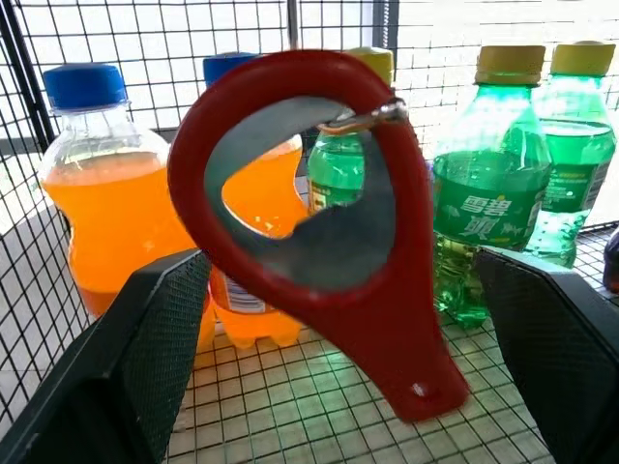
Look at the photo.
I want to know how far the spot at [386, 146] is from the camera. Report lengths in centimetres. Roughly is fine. 6
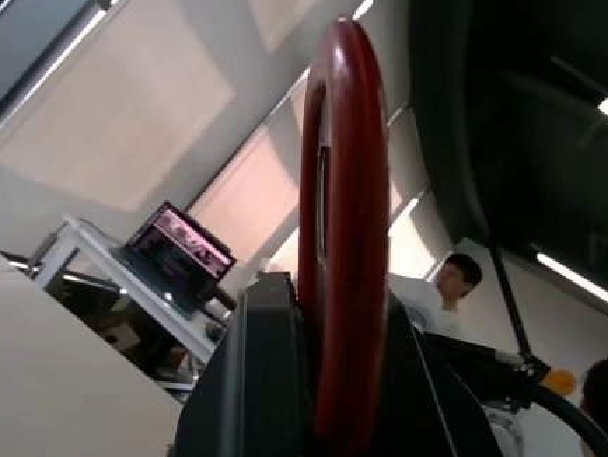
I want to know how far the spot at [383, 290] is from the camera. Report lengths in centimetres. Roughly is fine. 6
